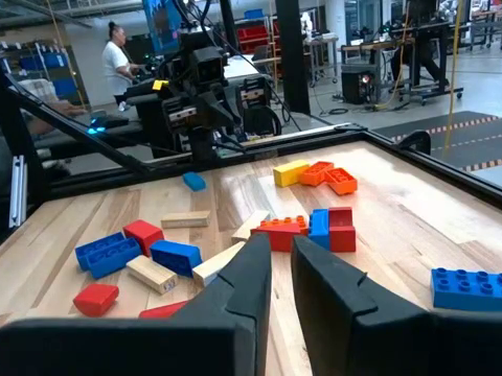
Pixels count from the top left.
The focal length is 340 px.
left or right: which way must the blue block at column 465, row 290 be moved to line up with the gripper? left
is the robot hand on the right or left of the red block at column 93, row 301 in this shot? right
What's the vertical direction in the image for the gripper to approach the red block at column 93, row 301? down
Based on this camera view, which vertical direction (down or up) increases the gripper's clearance from the blue block at column 465, row 290? up
